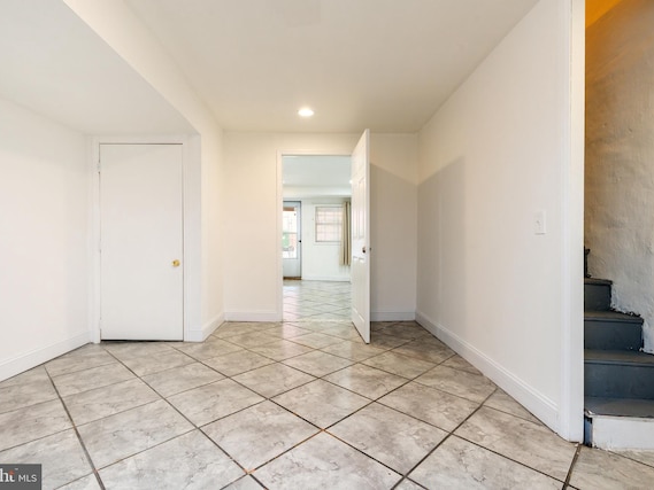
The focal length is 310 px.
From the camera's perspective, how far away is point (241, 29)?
2.11 metres

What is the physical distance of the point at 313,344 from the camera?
3.14 metres

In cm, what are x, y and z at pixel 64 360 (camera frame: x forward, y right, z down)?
(273, -227, 101)

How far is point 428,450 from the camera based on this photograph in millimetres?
1505

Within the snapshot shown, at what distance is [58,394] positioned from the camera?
6.92 ft

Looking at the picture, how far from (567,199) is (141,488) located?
236 centimetres

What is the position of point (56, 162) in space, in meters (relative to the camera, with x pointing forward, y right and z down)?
(2.82, -2.43, -0.74)

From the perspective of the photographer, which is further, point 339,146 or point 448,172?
point 339,146

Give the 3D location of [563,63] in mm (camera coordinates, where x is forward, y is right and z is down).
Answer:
(1611, 1235, -947)

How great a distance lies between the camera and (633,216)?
6.59ft

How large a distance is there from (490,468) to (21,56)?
3280mm

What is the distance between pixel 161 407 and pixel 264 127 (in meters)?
3.18

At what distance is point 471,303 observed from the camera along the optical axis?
103 inches

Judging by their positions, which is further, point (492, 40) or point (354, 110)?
point (354, 110)

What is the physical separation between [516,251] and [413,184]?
2255mm

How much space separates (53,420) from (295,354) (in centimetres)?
167

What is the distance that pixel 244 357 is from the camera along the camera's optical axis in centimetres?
279

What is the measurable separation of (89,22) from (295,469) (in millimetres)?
2362

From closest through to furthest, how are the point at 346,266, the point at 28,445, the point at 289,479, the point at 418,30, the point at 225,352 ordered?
the point at 289,479 → the point at 28,445 → the point at 418,30 → the point at 225,352 → the point at 346,266

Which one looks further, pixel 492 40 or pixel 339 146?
pixel 339 146

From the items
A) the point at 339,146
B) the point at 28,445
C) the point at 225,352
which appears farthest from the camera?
the point at 339,146

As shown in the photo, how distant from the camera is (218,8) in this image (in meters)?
1.92

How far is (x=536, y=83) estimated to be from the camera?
1840 mm
